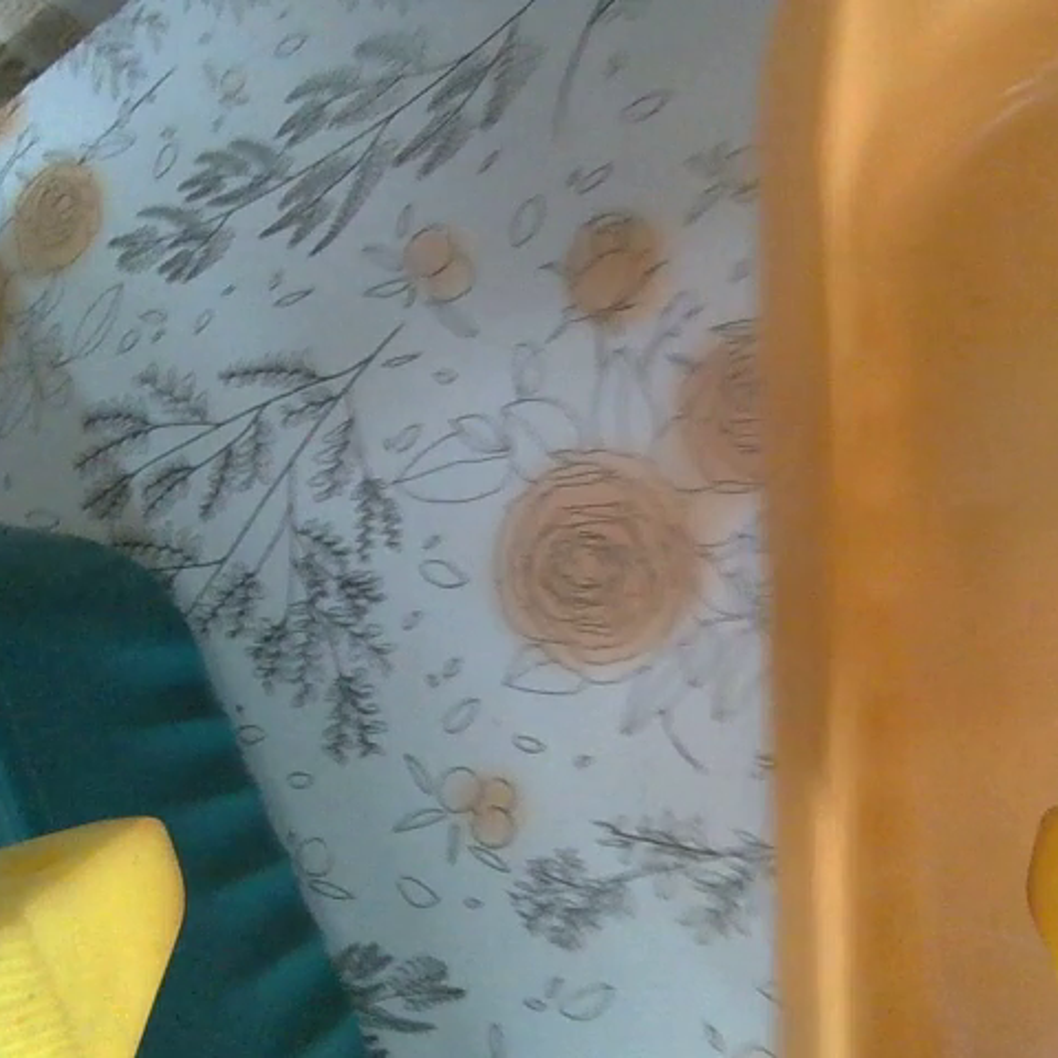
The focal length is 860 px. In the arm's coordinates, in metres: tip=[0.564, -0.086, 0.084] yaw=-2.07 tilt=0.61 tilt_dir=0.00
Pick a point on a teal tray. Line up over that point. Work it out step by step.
Teal tray: pixel (38, 706)
Where the gripper would land: (710, 761)
Error right in the image ~ -0.105 m
Error up in the image ~ 0.011 m
Image right, in the arm's axes = (cos(yaw), sin(yaw)) = (cos(-2.07), sin(-2.07)) = (-0.479, -0.878)
Image up, in the arm's axes = (-sin(yaw), cos(yaw)) = (0.878, -0.479)
Move = error right * image right + error up * image up = -0.105 * (-0.479, -0.878) + 0.011 * (0.878, -0.479) = (0.060, 0.087) m
New position = tip + move = (0.564, -0.086) + (0.060, 0.087) = (0.624, 0.001) m
Distance to move = sqrt(0.060**2 + 0.087**2) = 0.106 m
Lined up to begin with (within 0.02 m)? 0.106 >= 0.02, so no
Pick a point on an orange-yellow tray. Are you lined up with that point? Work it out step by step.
Orange-yellow tray: pixel (986, 552)
Where the gripper would land: (710, 761)
Error right in the image ~ 0.045 m
Error up in the image ~ 0.034 m
Image right, in the arm's axes = (cos(yaw), sin(yaw)) = (cos(-2.07), sin(-2.07)) = (-0.479, -0.878)
Image up, in the arm's axes = (-sin(yaw), cos(yaw)) = (0.878, -0.479)
Move = error right * image right + error up * image up = 0.045 * (-0.479, -0.878) + 0.034 * (0.878, -0.479) = (0.008, -0.056) m
New position = tip + move = (0.564, -0.086) + (0.008, -0.056) = (0.572, -0.142) m
Distance to move = sqrt(0.008**2 + (-0.056)**2) = 0.057 m
Lined up (within 0.02 m)? 0.057 >= 0.02, so no
